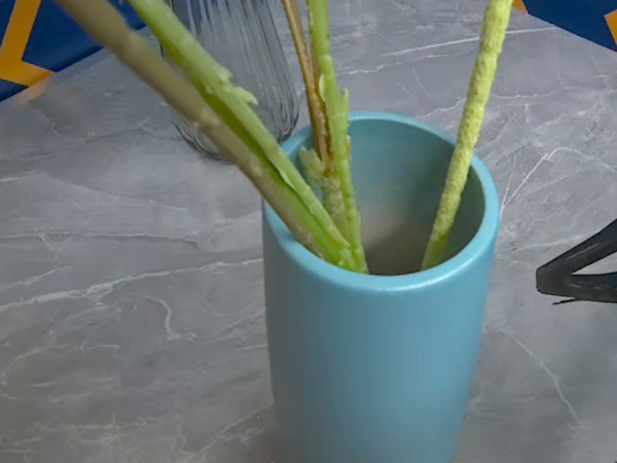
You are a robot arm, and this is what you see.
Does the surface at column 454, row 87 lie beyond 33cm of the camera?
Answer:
Yes.
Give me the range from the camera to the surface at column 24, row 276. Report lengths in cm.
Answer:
44.3cm.
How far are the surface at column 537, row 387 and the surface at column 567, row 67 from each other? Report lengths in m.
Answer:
0.388m.
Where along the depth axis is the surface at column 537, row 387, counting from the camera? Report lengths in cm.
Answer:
33.8cm.
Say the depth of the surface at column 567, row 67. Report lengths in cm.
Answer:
57.1cm.
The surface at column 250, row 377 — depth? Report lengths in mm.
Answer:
370mm.
